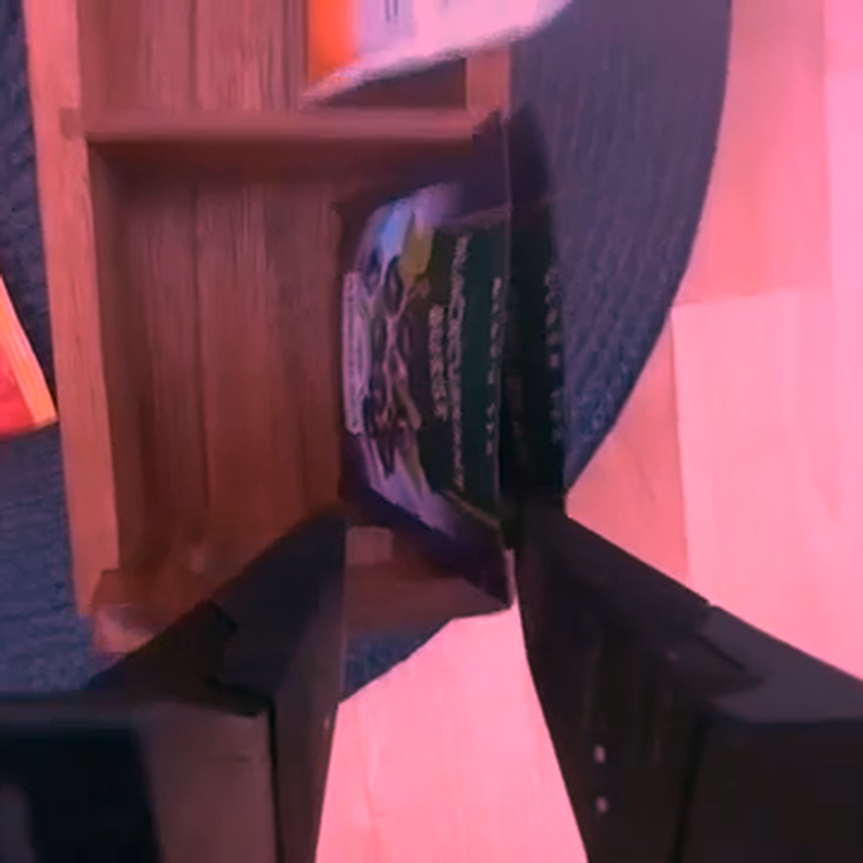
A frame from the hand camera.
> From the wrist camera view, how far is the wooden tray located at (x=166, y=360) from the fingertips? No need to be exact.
87 mm.
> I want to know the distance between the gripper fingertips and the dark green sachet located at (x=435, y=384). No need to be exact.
29 mm.
